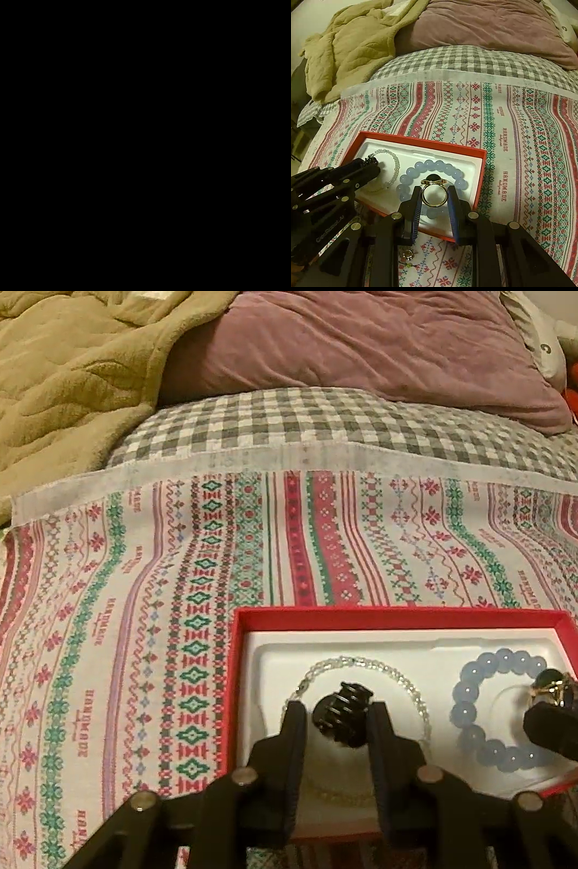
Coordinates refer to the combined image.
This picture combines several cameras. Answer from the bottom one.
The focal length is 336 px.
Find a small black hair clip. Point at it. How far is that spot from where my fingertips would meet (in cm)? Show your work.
Where the fingertips would meet: pixel (334, 717), depth ≈ 13.1 cm
Small black hair clip: pixel (343, 715), depth ≈ 11.9 cm
Forward = object depth − fingertip depth = 11.9 − 13.1 = -1.2 cm
Right of the fingertips ≈ 0.3 cm
Down from the fingertips ≈ -0.4 cm
Straight-line distance = √(forward² + right² + down²) = √((-1.2)² + 0.3² + (-0.4)²) = 1.3 cm
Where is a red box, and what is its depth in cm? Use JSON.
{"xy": [404, 617], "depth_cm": 14.8}
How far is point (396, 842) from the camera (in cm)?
6.6
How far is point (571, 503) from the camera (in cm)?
30.4
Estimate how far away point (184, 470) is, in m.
0.242
